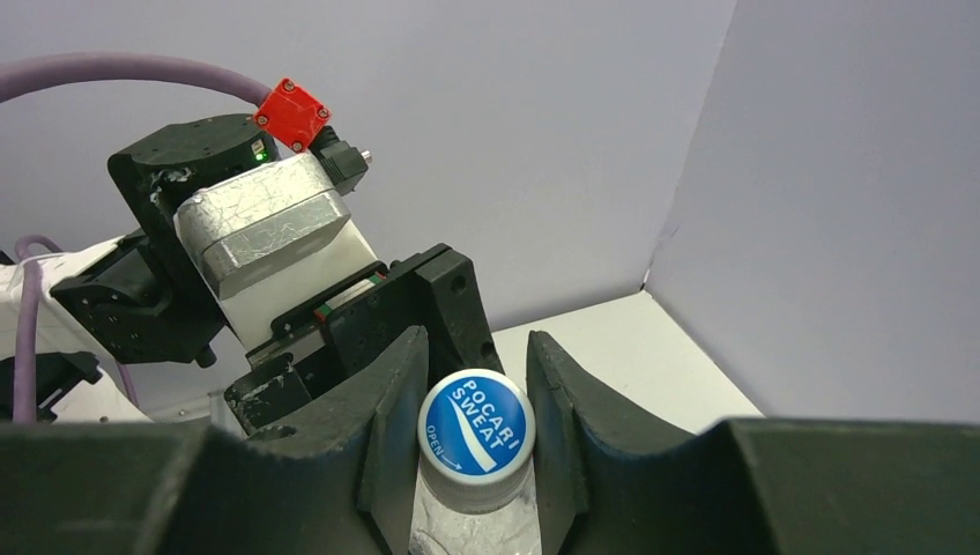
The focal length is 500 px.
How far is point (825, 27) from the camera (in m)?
0.62
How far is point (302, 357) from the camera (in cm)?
18.1
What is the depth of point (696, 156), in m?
0.85
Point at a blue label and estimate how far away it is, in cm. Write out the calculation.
Position in the image: (474, 419)
Edges: (431, 404), (519, 448)
Size in the image = sqrt((519 - 431)^2 + (448 - 404)^2) = 98 px
Physical size: about 2.4 cm
Depth = focal length * physical size / size in the image = 500 * 2.4 / 98 = 12.2 cm
